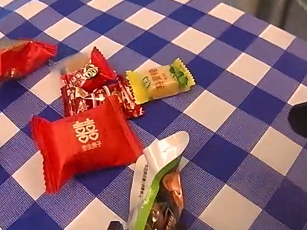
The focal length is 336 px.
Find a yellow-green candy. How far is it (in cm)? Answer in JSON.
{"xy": [159, 81], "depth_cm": 23.3}
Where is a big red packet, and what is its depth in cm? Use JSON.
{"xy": [87, 146], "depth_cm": 19.0}
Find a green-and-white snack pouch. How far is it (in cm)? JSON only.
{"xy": [157, 188], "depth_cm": 16.2}
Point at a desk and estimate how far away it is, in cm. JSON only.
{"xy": [249, 144], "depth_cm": 21.4}
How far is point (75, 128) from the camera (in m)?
0.193
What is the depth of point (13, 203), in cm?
19.8
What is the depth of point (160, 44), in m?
0.274
